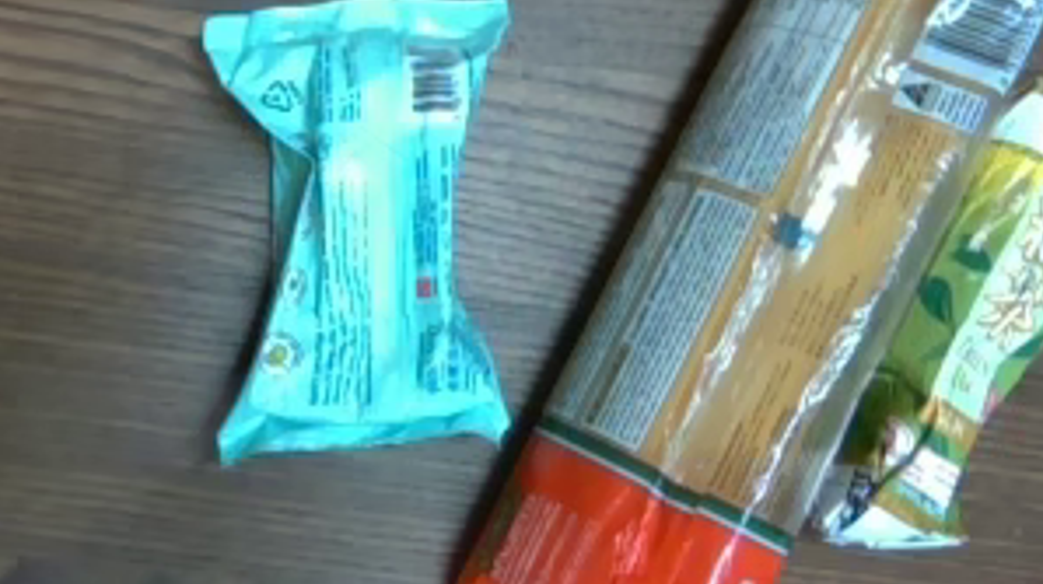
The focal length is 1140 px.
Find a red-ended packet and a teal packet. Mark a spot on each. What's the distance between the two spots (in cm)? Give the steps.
Red-ended packet: at (670, 473), depth ≈ 29.8 cm
Teal packet: at (358, 71), depth ≈ 30.3 cm
Difference across the image ≈ 13.4 cm
Depth difference = 30.3 - 29.8 = 0.5 cm
Total distance = √(difference across the image² + depth difference²) = √(13.4² + 0.5²) = 13.4 cm
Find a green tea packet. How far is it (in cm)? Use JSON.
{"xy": [1041, 218], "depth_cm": 31.1}
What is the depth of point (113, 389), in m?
0.328
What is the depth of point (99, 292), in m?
0.327
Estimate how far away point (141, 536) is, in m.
0.330
